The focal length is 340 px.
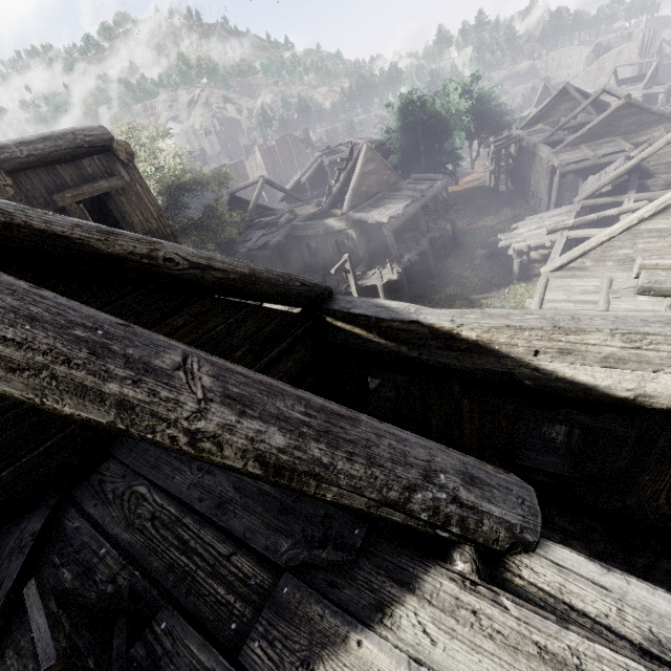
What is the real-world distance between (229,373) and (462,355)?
10.6 feet

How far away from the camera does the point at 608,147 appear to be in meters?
25.3

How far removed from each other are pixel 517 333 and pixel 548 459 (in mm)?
2105

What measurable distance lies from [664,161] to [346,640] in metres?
30.3

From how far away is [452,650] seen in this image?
136 centimetres

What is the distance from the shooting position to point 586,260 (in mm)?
13953

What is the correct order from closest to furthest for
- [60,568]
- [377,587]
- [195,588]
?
1. [377,587]
2. [195,588]
3. [60,568]

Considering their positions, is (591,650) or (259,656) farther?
(259,656)

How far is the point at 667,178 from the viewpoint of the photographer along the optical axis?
19.1 m

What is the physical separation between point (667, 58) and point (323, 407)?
376ft

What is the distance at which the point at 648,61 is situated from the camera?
45.9m

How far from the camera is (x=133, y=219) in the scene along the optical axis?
7.25 m

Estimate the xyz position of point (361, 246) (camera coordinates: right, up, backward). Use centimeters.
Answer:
(150, 518, -1962)

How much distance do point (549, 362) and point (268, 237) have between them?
20341 millimetres

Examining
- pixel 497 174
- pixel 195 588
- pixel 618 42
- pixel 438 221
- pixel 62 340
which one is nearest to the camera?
pixel 62 340

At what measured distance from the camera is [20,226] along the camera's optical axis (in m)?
2.27

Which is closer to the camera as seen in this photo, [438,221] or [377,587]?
[377,587]

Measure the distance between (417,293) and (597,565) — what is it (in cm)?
2100

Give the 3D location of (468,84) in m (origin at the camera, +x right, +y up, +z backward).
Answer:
(16.39, 31.04, -41.47)

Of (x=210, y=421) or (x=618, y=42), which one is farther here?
(x=618, y=42)

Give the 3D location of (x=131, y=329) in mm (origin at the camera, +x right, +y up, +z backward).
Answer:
(-816, 23, -1343)

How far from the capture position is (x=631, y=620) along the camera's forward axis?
4.64 feet

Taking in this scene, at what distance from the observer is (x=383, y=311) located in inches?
173
